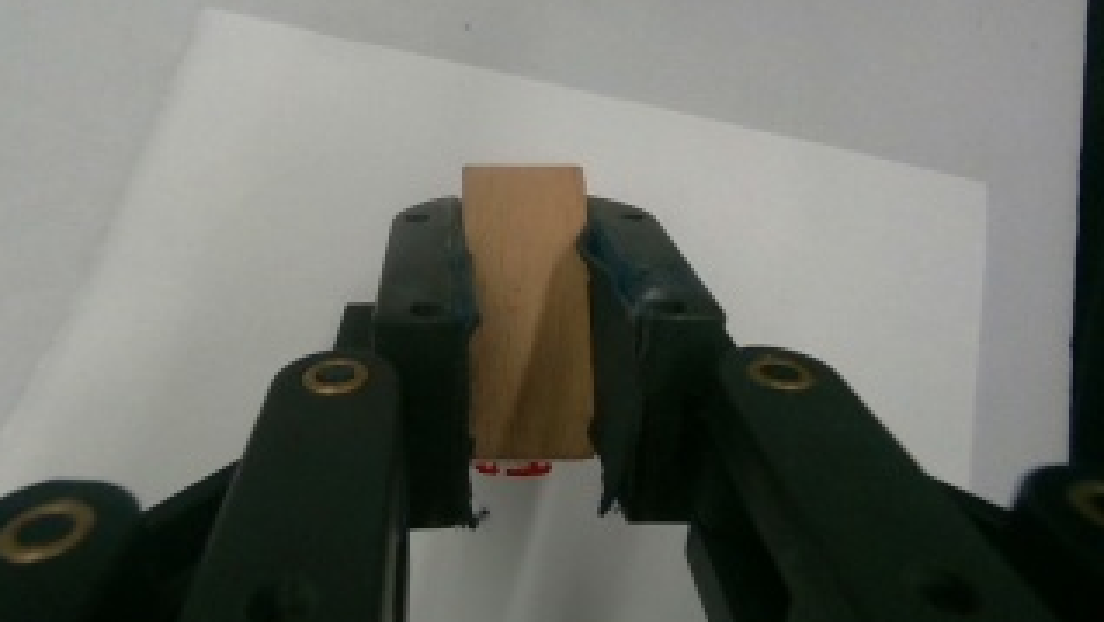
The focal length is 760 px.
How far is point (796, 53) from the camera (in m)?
0.142
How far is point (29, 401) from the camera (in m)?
0.125
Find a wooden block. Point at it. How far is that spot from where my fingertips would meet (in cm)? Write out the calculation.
Where the fingertips would meet: pixel (512, 280), depth ≈ 10.8 cm
Wooden block: pixel (522, 199), depth ≈ 10.3 cm
Ahead = object depth - fingertip depth = 10.3 - 10.8 = -0.5 cm
Right of the fingertips ≈ 0.1 cm
Down from the fingertips ≈ -1.1 cm
Total distance = sqrt(ahead^2 + right^2 + down^2) = sqrt((-0.5)^2 + 0.1^2 + (-1.1)^2) = 1.2 cm
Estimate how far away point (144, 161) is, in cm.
13.6
